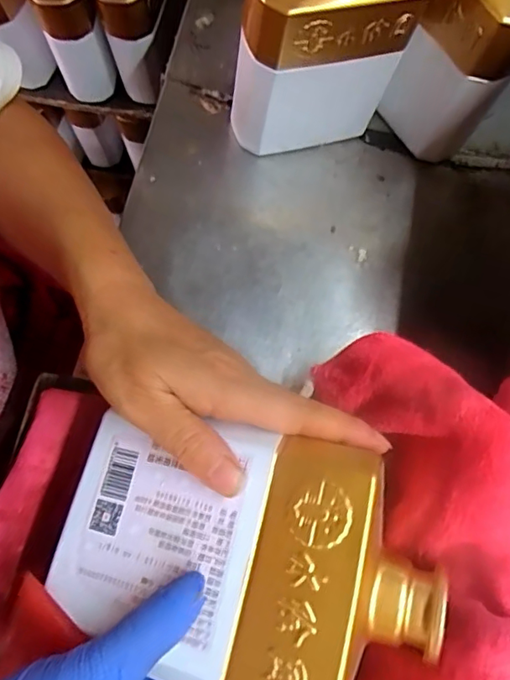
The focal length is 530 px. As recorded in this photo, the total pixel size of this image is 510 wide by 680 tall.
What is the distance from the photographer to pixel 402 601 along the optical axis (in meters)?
0.218

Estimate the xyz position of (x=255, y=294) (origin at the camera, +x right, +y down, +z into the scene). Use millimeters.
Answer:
(0, -33, 380)

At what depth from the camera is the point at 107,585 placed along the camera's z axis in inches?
9.10

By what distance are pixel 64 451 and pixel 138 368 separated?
0.299ft

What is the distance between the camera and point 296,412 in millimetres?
239

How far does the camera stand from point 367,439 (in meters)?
0.243

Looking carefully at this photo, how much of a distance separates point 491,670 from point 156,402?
16.2 centimetres

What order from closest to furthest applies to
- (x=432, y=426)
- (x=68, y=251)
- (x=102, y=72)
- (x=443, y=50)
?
(x=432, y=426) → (x=68, y=251) → (x=443, y=50) → (x=102, y=72)

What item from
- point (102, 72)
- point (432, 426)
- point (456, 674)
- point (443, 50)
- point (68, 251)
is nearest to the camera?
point (456, 674)

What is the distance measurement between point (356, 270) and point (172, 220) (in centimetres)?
14.3

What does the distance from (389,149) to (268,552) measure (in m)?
0.335

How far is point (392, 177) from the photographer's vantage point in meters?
0.414

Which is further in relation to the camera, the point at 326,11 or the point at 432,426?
the point at 326,11

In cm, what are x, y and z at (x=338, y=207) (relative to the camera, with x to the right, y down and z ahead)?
(6.5, -10.2, 40.5)

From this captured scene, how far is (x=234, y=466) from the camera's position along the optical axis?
0.743ft

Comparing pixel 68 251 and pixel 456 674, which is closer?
pixel 456 674

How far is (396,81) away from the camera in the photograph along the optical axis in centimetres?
39.6

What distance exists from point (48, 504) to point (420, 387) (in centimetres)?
20.3

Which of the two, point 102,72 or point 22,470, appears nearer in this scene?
point 22,470

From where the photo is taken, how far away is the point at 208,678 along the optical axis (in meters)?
0.210

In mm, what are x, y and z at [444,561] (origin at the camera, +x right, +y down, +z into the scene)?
(81, 94, 228)

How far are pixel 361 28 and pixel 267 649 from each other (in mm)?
328

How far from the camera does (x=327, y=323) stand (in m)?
0.375
